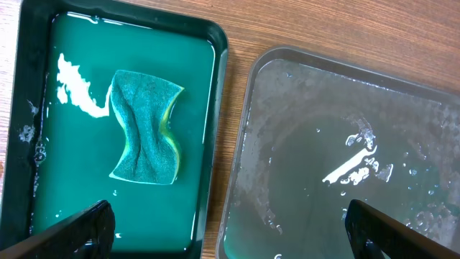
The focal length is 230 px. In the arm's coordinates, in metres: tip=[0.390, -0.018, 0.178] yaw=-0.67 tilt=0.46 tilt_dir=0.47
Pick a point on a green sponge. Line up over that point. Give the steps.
Green sponge: pixel (144, 94)
Spot straight below the gripper: (198, 152)
Error right in the image: about -0.055 m
Error up in the image: about 0.063 m
Image right, in the arm's axes = (cos(yaw), sin(yaw)) = (cos(-0.67), sin(-0.67)) = (0.784, -0.621)
Image up, in the arm's axes = (-sin(yaw), cos(yaw)) = (0.621, 0.784)
Move = error right * image right + error up * image up = -0.055 * (0.784, -0.621) + 0.063 * (0.621, 0.784) = (-0.004, 0.084) m
New position = tip + move = (0.390, -0.018) + (-0.004, 0.084) = (0.386, 0.066) m
Distance to move = sqrt((-0.004)^2 + 0.084^2) = 0.084 m
Already lined up (within 0.02 m)? 0.084 >= 0.02, so no
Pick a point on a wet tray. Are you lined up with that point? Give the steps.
Wet tray: pixel (348, 135)
Spot straight below the gripper: (198, 152)
Error right in the image: about 0.207 m
Error up in the image: about 0.020 m
Image right, in the arm's axes = (cos(yaw), sin(yaw)) = (cos(-0.67), sin(-0.67)) = (0.784, -0.621)
Image up, in the arm's axes = (-sin(yaw), cos(yaw)) = (0.621, 0.784)
Move = error right * image right + error up * image up = 0.207 * (0.784, -0.621) + 0.020 * (0.621, 0.784) = (0.175, -0.113) m
New position = tip + move = (0.390, -0.018) + (0.175, -0.113) = (0.565, -0.131) m
Distance to move = sqrt(0.175^2 + (-0.113)^2) = 0.208 m
Lined up (within 0.02 m)? 0.208 >= 0.02, so no
